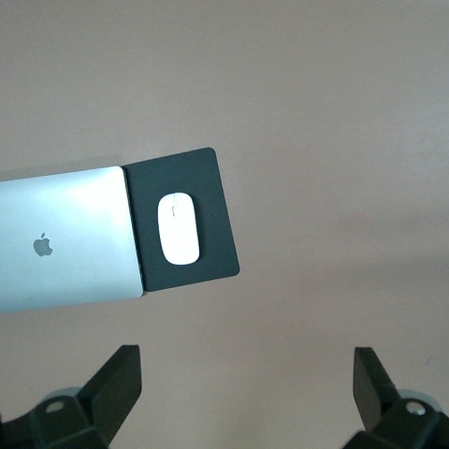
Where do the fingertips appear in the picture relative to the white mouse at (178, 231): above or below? below
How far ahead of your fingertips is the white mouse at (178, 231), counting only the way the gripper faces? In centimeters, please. 40.7
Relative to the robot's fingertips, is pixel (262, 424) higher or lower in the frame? lower
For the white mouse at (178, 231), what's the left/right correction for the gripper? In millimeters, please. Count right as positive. -133
